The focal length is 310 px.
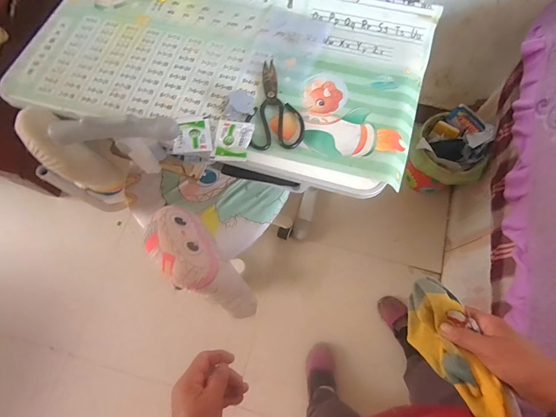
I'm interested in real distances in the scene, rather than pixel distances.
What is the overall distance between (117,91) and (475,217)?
1.094 metres

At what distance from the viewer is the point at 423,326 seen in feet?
1.259

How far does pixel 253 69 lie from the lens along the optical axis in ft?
2.101

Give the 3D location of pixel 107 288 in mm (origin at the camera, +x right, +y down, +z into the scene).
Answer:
(-632, 297, 1162)

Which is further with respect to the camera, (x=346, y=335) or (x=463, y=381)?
(x=346, y=335)

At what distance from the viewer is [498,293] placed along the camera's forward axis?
68.9 centimetres

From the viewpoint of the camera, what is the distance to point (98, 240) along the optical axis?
3.885ft

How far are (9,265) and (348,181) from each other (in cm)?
131.8

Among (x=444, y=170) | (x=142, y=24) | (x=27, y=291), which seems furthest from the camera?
(x=27, y=291)

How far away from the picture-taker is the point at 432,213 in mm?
1254

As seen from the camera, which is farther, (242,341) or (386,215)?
(386,215)

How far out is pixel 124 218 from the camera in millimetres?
1238

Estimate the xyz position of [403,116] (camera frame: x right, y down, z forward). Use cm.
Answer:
(24.2, -17.7, 60.4)

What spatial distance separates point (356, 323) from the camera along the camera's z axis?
109.6 centimetres

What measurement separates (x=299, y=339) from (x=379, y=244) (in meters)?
0.470

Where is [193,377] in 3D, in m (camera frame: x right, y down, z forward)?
(-0.096, 0.192, 0.355)

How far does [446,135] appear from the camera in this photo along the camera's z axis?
3.686ft

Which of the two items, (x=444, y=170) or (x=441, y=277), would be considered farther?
(x=441, y=277)

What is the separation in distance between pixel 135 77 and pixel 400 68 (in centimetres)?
54.5

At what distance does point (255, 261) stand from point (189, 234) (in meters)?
0.651

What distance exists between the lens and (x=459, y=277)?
104.3cm

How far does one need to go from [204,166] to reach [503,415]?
0.626 meters

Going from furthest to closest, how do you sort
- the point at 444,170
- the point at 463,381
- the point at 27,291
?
the point at 27,291 > the point at 444,170 > the point at 463,381
